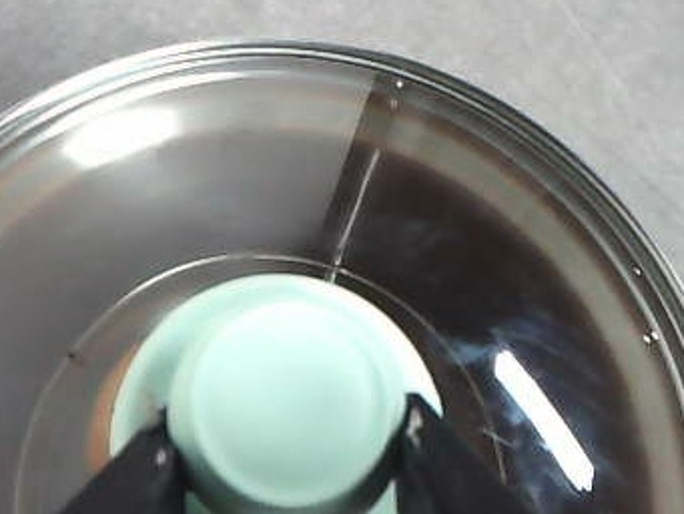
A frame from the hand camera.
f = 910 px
Check which of the spot at pixel (325, 59) and the spot at pixel (662, 484) is farther from the camera.
=> The spot at pixel (325, 59).
Give the depth of the spot at pixel (644, 109) relative to the camera. [mm]
=> 351 millimeters.
the spot at pixel (225, 23) vs the spot at pixel (185, 167), which is further away
=> The spot at pixel (225, 23).
